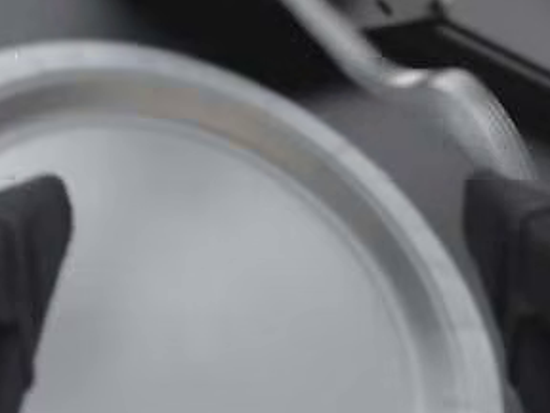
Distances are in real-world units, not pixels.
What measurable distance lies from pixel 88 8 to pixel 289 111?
0.098 meters

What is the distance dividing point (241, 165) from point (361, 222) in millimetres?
57

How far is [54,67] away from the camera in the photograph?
0.485 meters

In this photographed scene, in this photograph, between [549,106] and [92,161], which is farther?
[549,106]

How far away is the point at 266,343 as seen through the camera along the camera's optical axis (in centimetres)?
46.2

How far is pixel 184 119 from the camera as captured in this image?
0.511 meters

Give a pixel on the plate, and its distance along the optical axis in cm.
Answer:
[165, 322], 44.6 cm

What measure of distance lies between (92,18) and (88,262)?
0.130 metres

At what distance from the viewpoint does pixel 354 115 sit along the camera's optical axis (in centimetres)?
56.4

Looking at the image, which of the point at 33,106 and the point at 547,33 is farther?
the point at 547,33

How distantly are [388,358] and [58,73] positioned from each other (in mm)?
173

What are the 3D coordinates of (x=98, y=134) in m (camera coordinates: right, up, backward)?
(-0.070, 0.029, -0.486)

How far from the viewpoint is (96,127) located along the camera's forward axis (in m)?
0.487

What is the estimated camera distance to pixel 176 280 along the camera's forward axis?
1.510 feet

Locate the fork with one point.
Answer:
(358, 44)

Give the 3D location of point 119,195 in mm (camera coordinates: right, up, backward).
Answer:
(-60, 4, -472)

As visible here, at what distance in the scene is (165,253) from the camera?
46.5cm

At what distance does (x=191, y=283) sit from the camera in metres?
0.463
